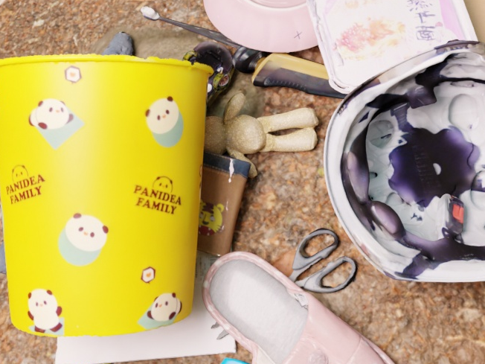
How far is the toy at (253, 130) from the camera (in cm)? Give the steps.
Edges: (205, 136), (317, 136)
Physical size parallel to the image plane: about 13.6 cm
Size in pixels = 317 - 205 = 112 px
Focal length: about 680 px
Depth = focal length * physical size / size in pixels = 680 * 13.6 / 112 = 82.6 cm
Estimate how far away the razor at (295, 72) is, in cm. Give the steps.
Edges: (233, 54), (344, 95)
Physical size parallel to the image plane: about 14.6 cm
Size in pixels = sqrt((344 - 233)^2 + (95 - 54)^2) = 118 px
Depth = focal length * physical size / size in pixels = 680 * 14.6 / 118 = 84.1 cm
